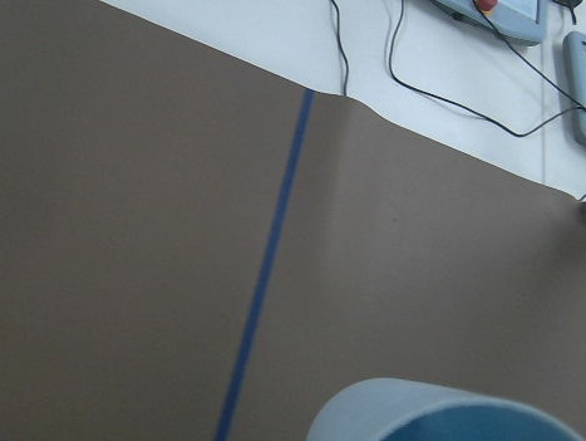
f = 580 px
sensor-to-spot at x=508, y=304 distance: 608 mm
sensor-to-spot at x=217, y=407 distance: 456 mm
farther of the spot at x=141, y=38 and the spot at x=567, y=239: The spot at x=567, y=239
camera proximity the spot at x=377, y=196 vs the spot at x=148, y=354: The spot at x=148, y=354
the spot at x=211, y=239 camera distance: 506 mm
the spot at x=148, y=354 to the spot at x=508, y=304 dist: 369 mm
